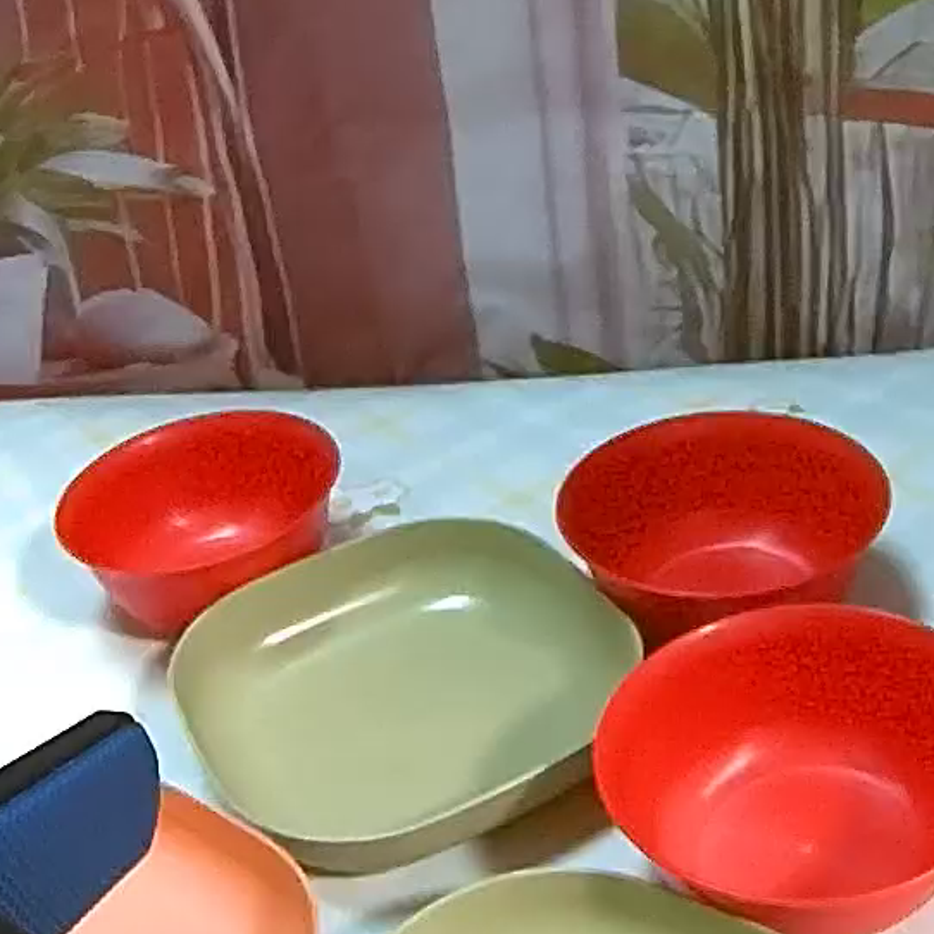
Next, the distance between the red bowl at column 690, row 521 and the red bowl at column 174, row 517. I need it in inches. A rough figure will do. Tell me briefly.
My estimate is 9 inches.

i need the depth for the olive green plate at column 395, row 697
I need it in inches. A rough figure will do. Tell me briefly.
18 inches, roughly.

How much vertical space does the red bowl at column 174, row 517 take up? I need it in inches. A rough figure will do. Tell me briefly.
Its top is 2 inches up.

